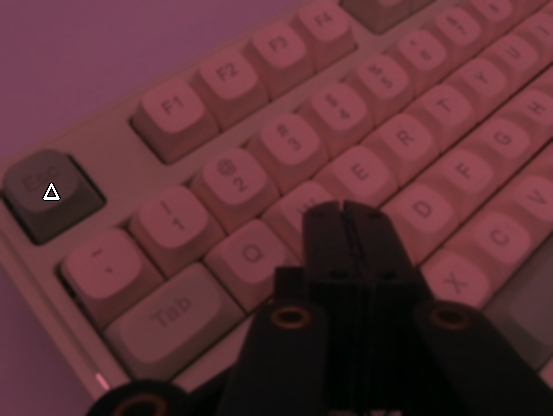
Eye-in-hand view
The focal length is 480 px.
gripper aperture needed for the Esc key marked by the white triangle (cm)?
2.0
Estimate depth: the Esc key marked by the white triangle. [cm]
11.3
